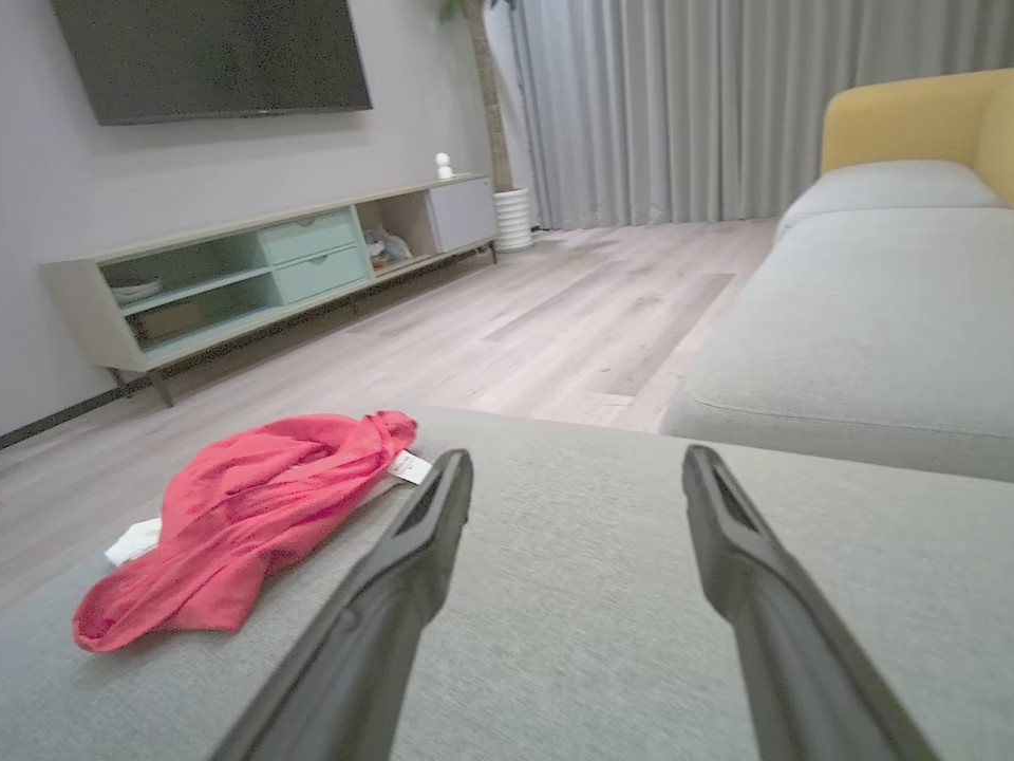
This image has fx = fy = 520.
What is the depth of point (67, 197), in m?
1.66
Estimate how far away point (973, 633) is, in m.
0.23
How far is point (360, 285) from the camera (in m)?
2.32
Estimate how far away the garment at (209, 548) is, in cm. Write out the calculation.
True span ≈ 23.3 cm
Edges: (108, 652), (342, 415)
Apparent span = √((342 - 108)² + (652 - 415)²) = 333 px
Distance = focal length × true span / apparent span = 520 × 23.3 / 333 = 36.4 cm
